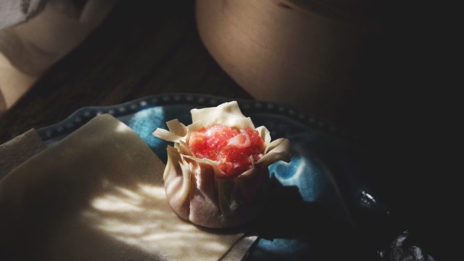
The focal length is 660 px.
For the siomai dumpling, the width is 5 cm.
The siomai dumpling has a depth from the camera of 24 cm.
